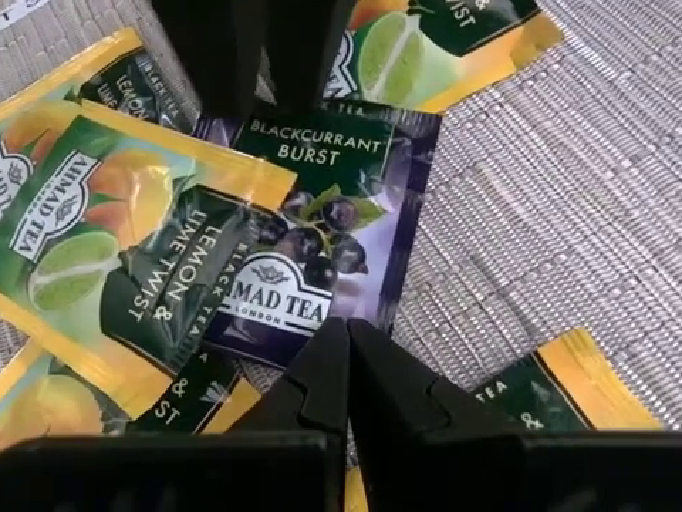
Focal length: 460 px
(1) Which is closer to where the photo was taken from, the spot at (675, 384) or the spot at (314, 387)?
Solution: the spot at (314, 387)
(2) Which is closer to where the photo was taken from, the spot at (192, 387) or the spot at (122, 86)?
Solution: the spot at (192, 387)
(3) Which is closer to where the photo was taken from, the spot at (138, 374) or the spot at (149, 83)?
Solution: the spot at (138, 374)
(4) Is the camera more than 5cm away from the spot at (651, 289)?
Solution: yes
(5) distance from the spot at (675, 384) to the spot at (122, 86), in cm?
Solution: 15.1cm
